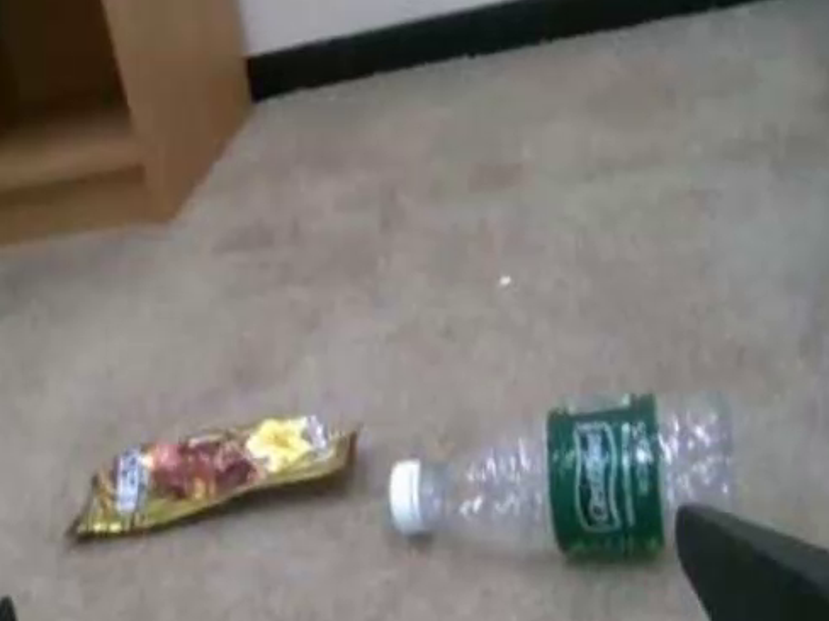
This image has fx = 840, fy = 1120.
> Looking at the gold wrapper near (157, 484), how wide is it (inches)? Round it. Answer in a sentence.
The gold wrapper near (157, 484) is approximately 2 inches in width.
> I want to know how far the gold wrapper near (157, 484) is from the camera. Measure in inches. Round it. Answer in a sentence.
The gold wrapper near (157, 484) lies at roughly 23 inches from the camera.
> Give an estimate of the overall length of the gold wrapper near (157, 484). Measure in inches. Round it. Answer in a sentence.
Taking its longest dimension, the gold wrapper near (157, 484) measures about 7 inches.
